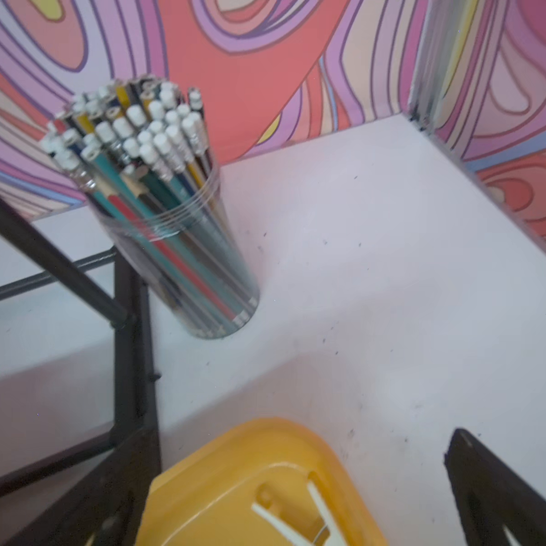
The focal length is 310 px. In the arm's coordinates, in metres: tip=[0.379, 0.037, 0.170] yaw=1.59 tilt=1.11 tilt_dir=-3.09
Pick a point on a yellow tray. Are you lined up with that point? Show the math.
Yellow tray: pixel (260, 463)
Going straight down, the gripper lands at: (317, 487)
Error right in the picture ≈ -0.041 m
Error up in the picture ≈ 0.014 m
Picture right, in the arm's axes = (cos(yaw), sin(yaw)) = (cos(1.59), sin(1.59)) = (-0.019, 1.000)
Picture up, in the arm's axes = (-sin(yaw), cos(yaw)) = (-1.000, -0.019)
Move = error right × picture right + error up × picture up = -0.041 × (-0.019, 1.000) + 0.014 × (-1.000, -0.019) = (-0.013, -0.041) m
Target = tip + move = (0.379, 0.037) + (-0.013, -0.041) = (0.366, -0.004) m
Length of the move = √((-0.013)² + (-0.041)²) = 0.043 m
Lined up (within 0.02 m)? 0.043 ≥ 0.02, so no
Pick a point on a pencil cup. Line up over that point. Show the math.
Pencil cup: pixel (179, 249)
Going straight down, the gripper lands at: (317, 487)
Error right in the picture ≈ -0.084 m
Error up in the picture ≈ 0.114 m
Picture right, in the arm's axes = (cos(yaw), sin(yaw)) = (cos(1.59), sin(1.59)) = (-0.019, 1.000)
Picture up, in the arm's axes = (-sin(yaw), cos(yaw)) = (-1.000, -0.019)
Move = error right × picture right + error up × picture up = -0.084 × (-0.019, 1.000) + 0.114 × (-1.000, -0.019) = (-0.112, -0.086) m
Target = tip + move = (0.379, 0.037) + (-0.112, -0.086) = (0.267, -0.049) m
Length of the move = √((-0.112)² + (-0.086)²) = 0.141 m
Lined up to begin with (within 0.02 m)? 0.141 ≥ 0.02, so no
